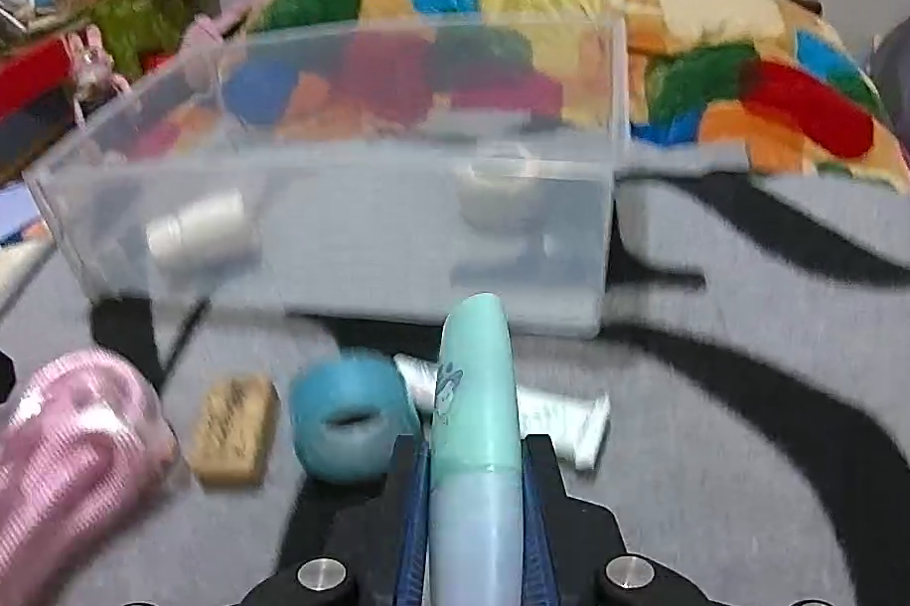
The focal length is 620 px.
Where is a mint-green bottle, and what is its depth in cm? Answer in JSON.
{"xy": [471, 441], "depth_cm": 11.0}
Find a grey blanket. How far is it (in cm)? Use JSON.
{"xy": [824, 492], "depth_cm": 15.6}
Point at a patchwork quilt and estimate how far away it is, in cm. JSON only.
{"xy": [576, 43], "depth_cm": 29.1}
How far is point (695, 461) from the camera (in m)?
0.176
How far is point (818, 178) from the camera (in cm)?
28.2
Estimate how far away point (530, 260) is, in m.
0.204
